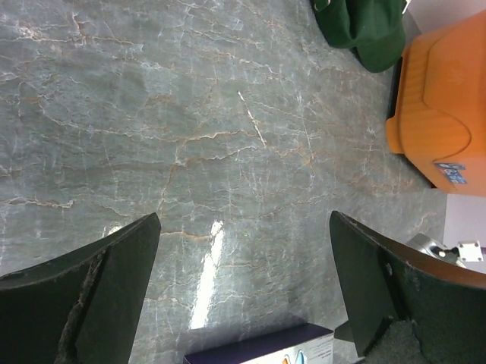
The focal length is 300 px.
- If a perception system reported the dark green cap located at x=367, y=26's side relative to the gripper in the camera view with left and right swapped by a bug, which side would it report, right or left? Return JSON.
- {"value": "left"}
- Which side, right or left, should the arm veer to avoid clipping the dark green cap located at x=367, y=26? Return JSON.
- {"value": "left"}
